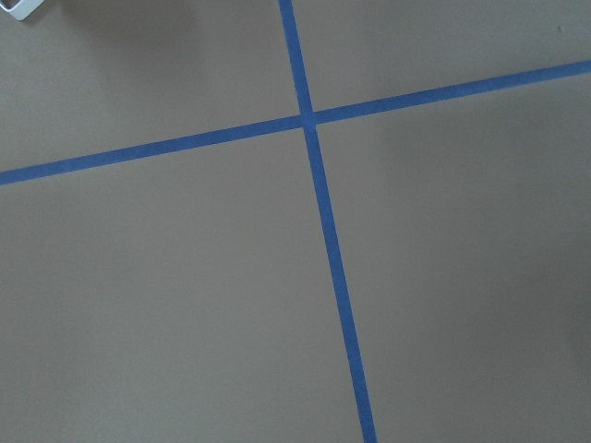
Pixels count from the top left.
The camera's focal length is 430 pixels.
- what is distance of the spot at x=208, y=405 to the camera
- roughly 32.7 centimetres
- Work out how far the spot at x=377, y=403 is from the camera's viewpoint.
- roughly 32.7 centimetres
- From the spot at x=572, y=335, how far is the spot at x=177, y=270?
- roughly 30.6 centimetres
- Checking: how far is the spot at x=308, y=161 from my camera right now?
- roughly 32.9 centimetres
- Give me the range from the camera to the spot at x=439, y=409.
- roughly 32.7 centimetres
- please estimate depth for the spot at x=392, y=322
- roughly 32.8 centimetres
